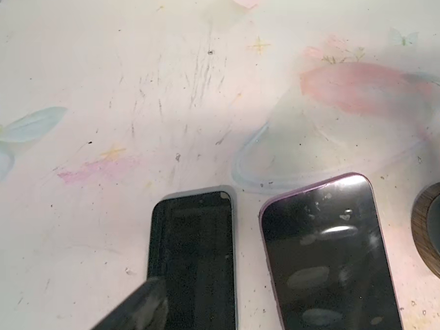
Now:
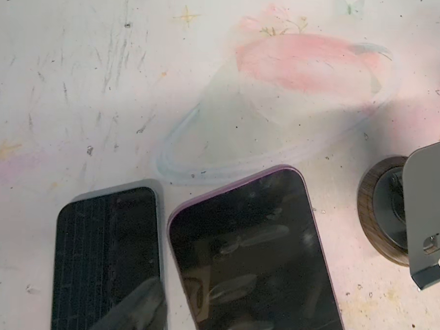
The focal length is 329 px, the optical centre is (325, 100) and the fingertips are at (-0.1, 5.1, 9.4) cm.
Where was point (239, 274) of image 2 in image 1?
[314, 265]
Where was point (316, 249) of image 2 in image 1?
[380, 251]
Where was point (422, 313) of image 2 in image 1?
out of view
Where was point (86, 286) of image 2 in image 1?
[172, 273]
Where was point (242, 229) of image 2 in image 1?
[318, 225]
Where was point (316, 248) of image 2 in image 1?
[381, 250]
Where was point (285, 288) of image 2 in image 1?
[352, 283]
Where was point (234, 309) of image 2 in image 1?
[309, 297]
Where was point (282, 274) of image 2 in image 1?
[350, 270]
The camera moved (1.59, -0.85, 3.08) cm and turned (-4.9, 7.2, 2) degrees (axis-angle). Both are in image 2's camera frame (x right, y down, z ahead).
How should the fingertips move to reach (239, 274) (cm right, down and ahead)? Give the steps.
Match in image 1: (314, 265)
Lens distortion: small
Without the rotation = (314, 265) rotated by (4.9, -7.2, -2) degrees = (279, 234)
Disparity in x = 279 - 239 = 40 px
Pixels from centre = 279 - 325 = -46 px
Depth = (focal length * move right - pixels from centre * move ahead) / disparity = (329 * 1.59 - (-46) * 3.08) / 40 = (523.11 - (-141.68)) / 40 = 664.79 / 40 = 16.6 cm
Right of the camera: about -4.3 cm
Down from the camera: about 8.1 cm
From the fingertips = (right, down, depth) - fingertips = (-4.3, 8.1, 16.6) - (-0.1, 5.1, 9.4) = (-4.2, 3.0, 7.2) cm
Would closing now pinch that exact spot? no
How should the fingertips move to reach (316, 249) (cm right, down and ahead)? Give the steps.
Match in image 1: (380, 251)
Lens distortion: small
Without the rotation = (380, 251) rotated by (4.9, -7.2, -2) degrees = (341, 215)
Disparity in y = 215 - 249 = -34 px
Pixels from centre = 215 - 100 = 115 px
Depth = (focal length * move down - pixels from centre * move ahead) / disparity = (329 * (-0.85) - 115 * 3.08) / (-34) = (-279.65 - 354.2) / (-34) = -633.85 / (-34) = 18.6 cm
Right of the camera: about -0.5 cm
Down from the camera: about 7.8 cm
From the fingertips = (right, down, depth) - fingertips = (-0.5, 7.8, 18.6) - (-0.1, 5.1, 9.4) = (-0.4, 2.7, 9.2) cm
Would closing now pinch that exact spot? no
